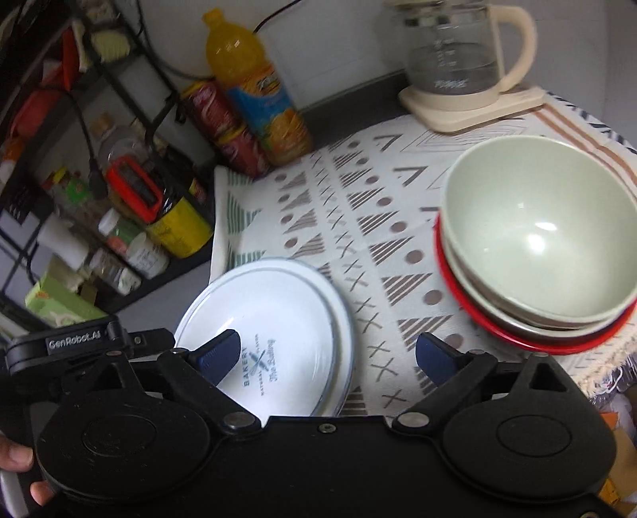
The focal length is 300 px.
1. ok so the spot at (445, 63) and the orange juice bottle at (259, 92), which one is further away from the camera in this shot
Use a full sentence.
Of the spot at (445, 63) and the orange juice bottle at (259, 92), the one sitting further away is the orange juice bottle at (259, 92).
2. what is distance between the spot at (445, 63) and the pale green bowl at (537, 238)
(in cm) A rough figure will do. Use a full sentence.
The Euclidean distance from the spot at (445, 63) to the pale green bowl at (537, 238) measures 24 cm.
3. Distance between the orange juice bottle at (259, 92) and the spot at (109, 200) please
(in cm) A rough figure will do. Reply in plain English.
Straight-line distance, the orange juice bottle at (259, 92) to the spot at (109, 200): 27 cm.
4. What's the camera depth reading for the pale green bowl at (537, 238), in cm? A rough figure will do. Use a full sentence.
The distance from the camera to the pale green bowl at (537, 238) comes out to 20 cm.
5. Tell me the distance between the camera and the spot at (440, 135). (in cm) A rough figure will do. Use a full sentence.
In camera coordinates, the spot at (440, 135) has a depth of 36 cm.
